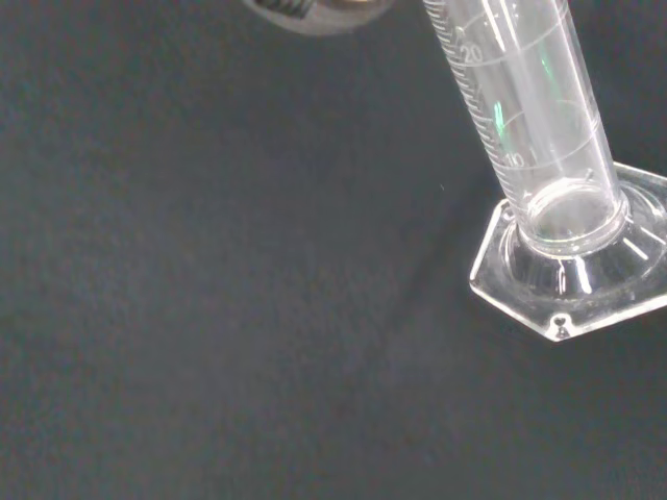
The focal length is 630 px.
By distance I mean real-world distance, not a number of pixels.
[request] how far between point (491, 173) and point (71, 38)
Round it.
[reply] ~0.20 meters
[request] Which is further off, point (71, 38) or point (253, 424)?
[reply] point (253, 424)
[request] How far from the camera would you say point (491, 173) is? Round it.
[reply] ~0.32 meters
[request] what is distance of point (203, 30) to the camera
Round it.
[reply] ~0.28 meters
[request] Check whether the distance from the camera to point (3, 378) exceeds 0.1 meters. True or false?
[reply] true
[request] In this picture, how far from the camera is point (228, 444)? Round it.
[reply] ~0.32 meters
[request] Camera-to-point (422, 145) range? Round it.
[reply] ~0.31 meters
